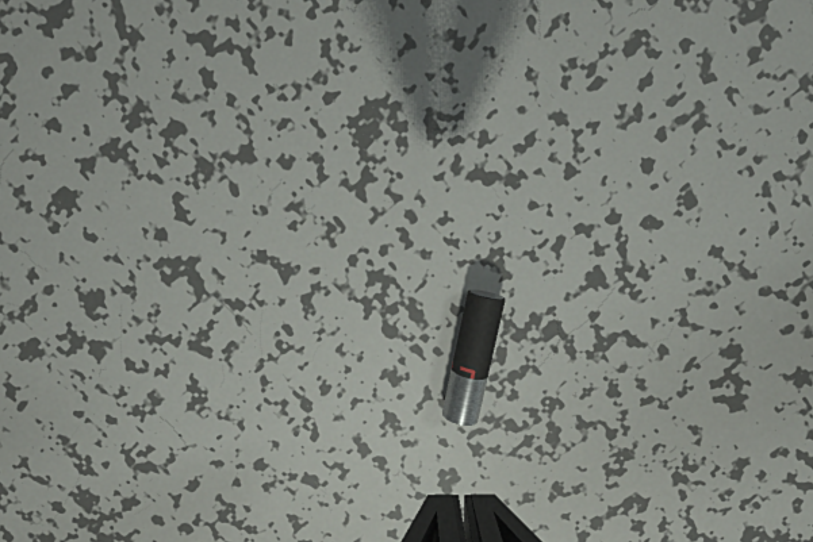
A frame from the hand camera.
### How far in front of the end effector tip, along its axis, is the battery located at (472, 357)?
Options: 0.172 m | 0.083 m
0.083 m

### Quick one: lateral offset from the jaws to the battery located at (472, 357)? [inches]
0.5 in right.

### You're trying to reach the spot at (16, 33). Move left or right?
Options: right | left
left

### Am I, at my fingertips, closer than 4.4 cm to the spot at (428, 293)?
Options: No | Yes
No

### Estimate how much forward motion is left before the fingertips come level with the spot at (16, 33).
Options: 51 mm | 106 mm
106 mm

